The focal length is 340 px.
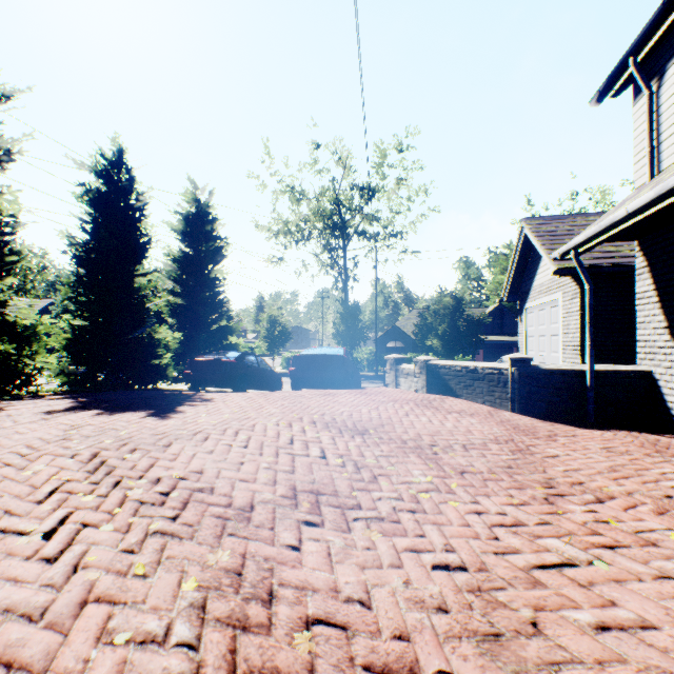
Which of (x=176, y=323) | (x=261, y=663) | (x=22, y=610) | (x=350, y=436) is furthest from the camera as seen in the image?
(x=176, y=323)

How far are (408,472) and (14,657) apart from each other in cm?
310

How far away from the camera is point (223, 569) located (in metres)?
2.12

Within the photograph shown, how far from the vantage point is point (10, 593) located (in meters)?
1.88

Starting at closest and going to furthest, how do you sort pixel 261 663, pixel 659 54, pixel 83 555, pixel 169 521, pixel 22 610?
pixel 261 663 < pixel 22 610 < pixel 83 555 < pixel 169 521 < pixel 659 54

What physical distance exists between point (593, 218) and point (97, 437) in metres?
14.1

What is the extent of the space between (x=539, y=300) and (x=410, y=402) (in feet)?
25.0

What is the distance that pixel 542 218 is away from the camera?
11.4m

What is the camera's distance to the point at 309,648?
161cm

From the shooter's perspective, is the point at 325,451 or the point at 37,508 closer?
the point at 37,508

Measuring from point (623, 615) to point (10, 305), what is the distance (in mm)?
13822

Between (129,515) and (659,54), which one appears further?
(659,54)

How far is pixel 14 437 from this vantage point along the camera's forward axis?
4594mm

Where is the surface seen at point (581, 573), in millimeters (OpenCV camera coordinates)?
(1591, 1536, 2189)

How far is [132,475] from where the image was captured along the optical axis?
11.1 ft

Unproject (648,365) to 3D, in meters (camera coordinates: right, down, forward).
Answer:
(5.83, 0.54, 6.32)

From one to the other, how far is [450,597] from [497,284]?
80.8m

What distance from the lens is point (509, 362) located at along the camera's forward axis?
678 centimetres

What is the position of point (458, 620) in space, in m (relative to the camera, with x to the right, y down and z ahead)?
(0.65, 1.52, 1.80)

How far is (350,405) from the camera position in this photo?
6.78 metres

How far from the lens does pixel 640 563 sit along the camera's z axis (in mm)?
2291

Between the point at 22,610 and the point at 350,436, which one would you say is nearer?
the point at 22,610

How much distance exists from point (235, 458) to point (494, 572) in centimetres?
277
